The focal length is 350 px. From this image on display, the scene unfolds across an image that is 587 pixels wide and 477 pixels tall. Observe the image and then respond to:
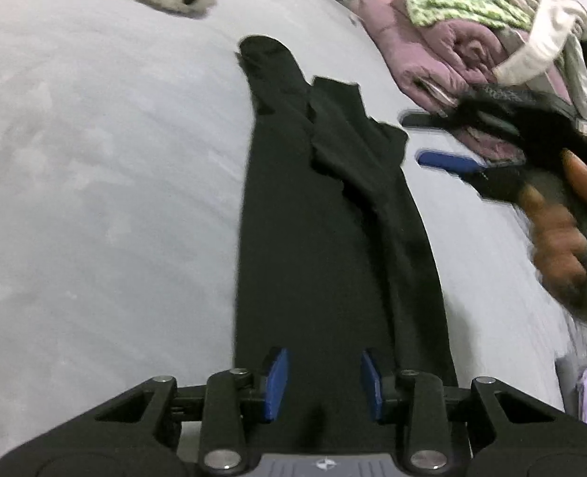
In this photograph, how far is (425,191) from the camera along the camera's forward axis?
19.23 inches

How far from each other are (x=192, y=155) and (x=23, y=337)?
169 mm

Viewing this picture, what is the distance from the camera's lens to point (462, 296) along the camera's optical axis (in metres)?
0.381

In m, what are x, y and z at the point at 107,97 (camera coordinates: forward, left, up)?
(0.224, 0.141, 0.108)

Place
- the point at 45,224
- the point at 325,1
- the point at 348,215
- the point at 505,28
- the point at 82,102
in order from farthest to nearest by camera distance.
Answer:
the point at 325,1
the point at 505,28
the point at 348,215
the point at 82,102
the point at 45,224

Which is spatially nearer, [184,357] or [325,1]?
[184,357]

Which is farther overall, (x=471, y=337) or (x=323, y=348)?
(x=471, y=337)

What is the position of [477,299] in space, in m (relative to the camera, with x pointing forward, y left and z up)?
(0.406, -0.237, -0.076)

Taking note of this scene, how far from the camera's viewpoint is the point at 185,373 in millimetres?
158

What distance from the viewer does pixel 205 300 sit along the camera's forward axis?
18.9 centimetres

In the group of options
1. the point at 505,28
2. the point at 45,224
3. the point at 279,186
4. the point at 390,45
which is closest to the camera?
the point at 45,224

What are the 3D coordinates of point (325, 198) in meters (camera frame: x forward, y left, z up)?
(0.300, -0.027, 0.034)

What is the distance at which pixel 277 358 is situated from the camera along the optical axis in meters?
0.122

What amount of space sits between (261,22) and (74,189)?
1.562 ft

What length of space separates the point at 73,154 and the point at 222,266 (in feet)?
0.395

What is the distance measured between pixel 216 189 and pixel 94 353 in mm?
140

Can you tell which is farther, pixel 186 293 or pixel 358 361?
pixel 358 361

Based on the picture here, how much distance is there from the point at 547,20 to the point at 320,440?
3.622ft

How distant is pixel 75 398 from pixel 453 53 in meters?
0.983

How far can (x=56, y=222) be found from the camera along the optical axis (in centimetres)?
15.6

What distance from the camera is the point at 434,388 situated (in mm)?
83

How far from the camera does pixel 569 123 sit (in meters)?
0.163

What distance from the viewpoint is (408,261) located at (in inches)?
13.21
